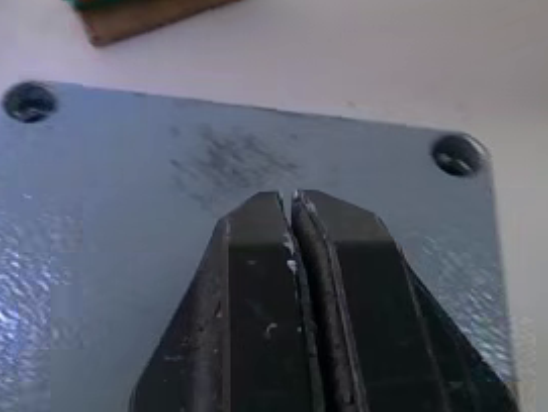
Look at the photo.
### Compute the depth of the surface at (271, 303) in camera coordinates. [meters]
0.074 meters

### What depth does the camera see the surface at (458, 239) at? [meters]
0.111 meters

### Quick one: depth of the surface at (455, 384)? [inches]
2.6 inches

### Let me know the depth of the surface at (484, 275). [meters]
0.106 meters

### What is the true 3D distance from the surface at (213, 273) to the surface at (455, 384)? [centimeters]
2.9 centimeters

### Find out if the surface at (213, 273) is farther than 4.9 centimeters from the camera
Yes

